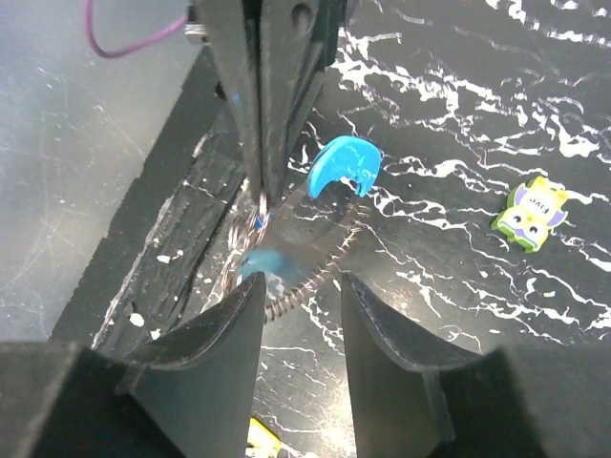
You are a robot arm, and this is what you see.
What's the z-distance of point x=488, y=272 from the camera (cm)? 39.6
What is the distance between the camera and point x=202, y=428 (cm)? 6.6
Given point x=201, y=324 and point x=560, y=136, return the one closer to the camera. point x=201, y=324
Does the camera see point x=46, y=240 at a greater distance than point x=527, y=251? yes
